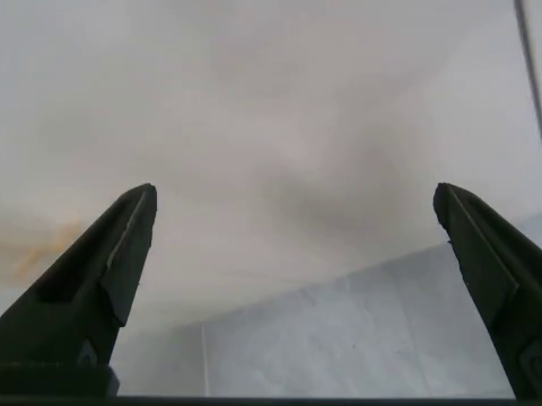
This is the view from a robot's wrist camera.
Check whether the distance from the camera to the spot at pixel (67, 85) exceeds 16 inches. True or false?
False.
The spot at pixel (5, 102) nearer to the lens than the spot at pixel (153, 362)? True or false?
True.
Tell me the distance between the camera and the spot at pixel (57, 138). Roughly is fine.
About 8 inches.
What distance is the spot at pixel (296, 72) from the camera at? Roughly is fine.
About 7 inches.
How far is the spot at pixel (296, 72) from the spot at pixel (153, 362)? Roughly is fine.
About 32 inches.
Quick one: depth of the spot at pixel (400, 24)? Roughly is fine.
About 6 inches.
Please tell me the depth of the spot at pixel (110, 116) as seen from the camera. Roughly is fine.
About 7 inches.
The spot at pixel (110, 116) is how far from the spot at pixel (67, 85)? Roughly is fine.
About 1 inch.
